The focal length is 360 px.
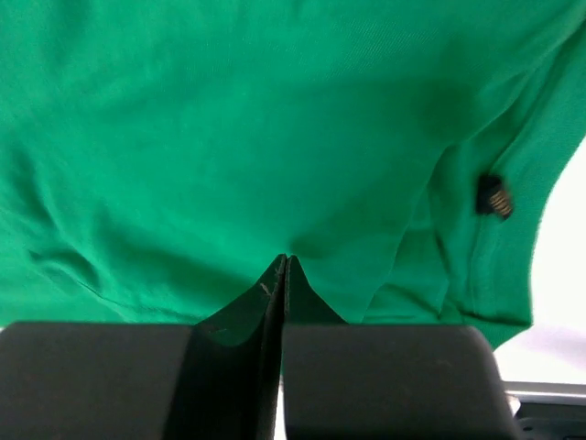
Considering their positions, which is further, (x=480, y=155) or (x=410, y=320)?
(x=410, y=320)

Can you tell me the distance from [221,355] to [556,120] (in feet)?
0.426

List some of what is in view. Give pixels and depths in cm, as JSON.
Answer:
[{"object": "small black tag", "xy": [493, 194], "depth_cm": 13.4}, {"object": "cloth", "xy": [230, 120], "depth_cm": 12.9}]

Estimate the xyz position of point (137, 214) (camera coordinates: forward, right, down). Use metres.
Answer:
(0.159, -0.072, -0.001)

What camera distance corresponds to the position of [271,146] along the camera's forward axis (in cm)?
13.3

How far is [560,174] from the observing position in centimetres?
13.1

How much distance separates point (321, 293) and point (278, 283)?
6.2 cm

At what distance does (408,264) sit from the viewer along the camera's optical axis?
0.517ft

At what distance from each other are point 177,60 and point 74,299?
0.147m

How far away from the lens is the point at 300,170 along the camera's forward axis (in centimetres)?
13.8

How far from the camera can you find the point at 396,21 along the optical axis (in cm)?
10.5

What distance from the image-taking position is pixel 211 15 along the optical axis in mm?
109

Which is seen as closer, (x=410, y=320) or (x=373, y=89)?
(x=373, y=89)

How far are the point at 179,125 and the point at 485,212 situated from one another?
0.122 m

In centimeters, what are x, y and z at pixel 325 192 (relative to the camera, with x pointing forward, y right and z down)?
(14.2, 1.0, -1.0)

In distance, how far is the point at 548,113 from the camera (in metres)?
0.117

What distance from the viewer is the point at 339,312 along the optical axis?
174 millimetres

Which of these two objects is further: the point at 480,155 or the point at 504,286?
the point at 504,286
